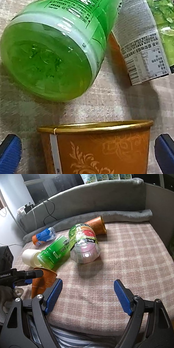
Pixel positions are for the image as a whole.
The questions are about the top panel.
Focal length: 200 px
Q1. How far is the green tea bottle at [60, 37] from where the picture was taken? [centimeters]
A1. About 9.5 centimeters

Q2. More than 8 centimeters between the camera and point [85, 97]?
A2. Yes

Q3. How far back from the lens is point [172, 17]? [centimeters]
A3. About 18.2 centimeters

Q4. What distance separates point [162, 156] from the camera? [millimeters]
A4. About 105 millimeters

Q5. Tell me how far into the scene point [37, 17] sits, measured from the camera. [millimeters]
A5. About 96 millimeters

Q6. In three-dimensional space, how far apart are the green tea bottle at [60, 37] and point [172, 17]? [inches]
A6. About 5.6 inches

